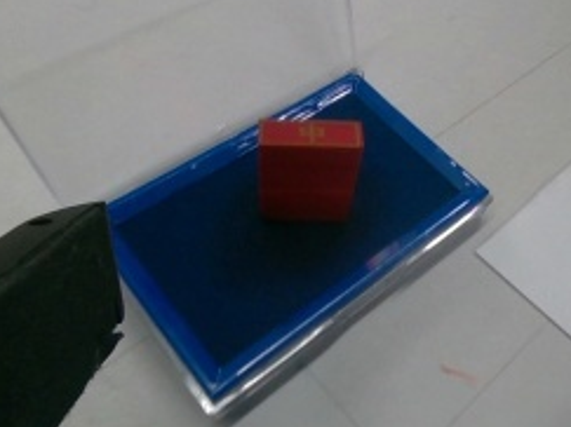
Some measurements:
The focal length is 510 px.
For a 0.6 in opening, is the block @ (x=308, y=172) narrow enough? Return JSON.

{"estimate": false}

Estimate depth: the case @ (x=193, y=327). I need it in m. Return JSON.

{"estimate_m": 0.168}

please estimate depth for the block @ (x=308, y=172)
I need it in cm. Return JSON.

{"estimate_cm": 16.7}

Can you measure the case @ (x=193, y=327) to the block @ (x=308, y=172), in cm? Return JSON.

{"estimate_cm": 6.3}

